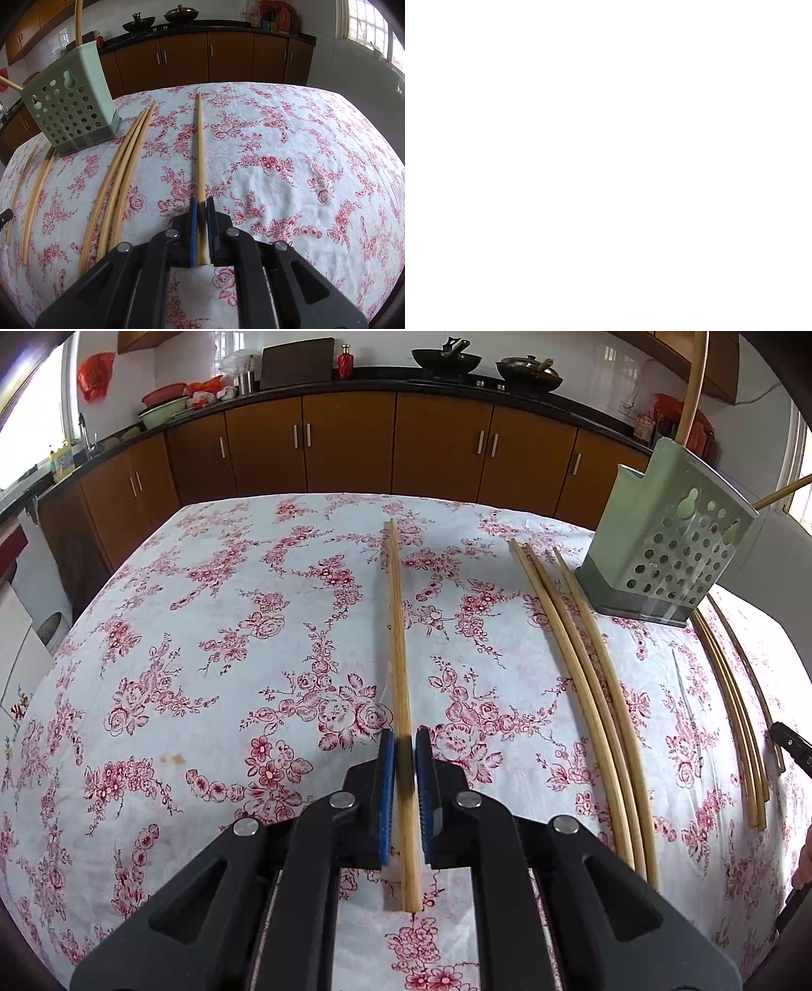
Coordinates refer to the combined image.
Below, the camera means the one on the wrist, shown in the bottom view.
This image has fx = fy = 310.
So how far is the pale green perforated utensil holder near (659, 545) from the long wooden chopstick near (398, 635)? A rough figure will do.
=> 7 in
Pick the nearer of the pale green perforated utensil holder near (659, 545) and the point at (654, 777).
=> the point at (654, 777)
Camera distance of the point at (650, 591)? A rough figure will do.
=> 7 in
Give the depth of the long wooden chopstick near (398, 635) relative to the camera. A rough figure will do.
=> 6 in
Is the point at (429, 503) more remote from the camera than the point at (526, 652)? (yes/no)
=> yes
